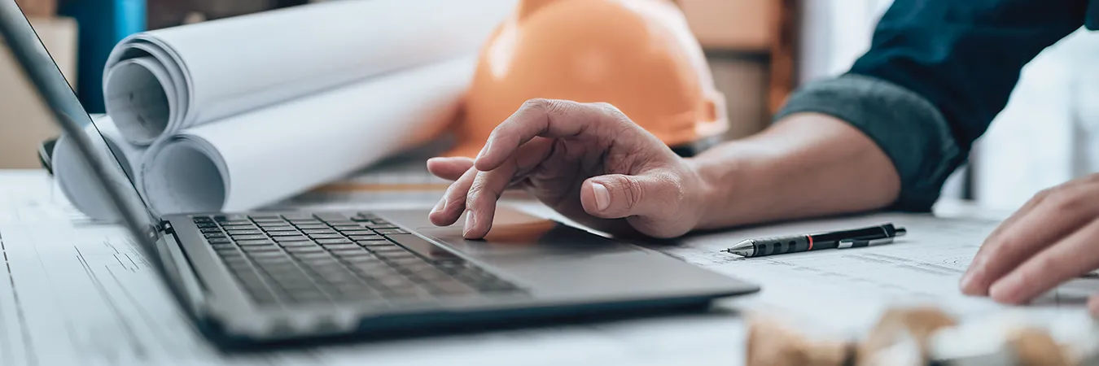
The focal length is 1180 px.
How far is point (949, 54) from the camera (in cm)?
103.0
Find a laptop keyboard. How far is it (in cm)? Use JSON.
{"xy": [339, 259], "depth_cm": 67.2}
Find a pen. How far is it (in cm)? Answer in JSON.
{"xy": [816, 241], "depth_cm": 82.2}
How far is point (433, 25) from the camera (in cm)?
131.8
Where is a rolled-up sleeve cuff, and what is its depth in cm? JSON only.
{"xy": [889, 131], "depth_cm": 101.9}
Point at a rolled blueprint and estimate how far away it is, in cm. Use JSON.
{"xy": [300, 141], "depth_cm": 105.2}
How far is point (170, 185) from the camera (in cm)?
98.9
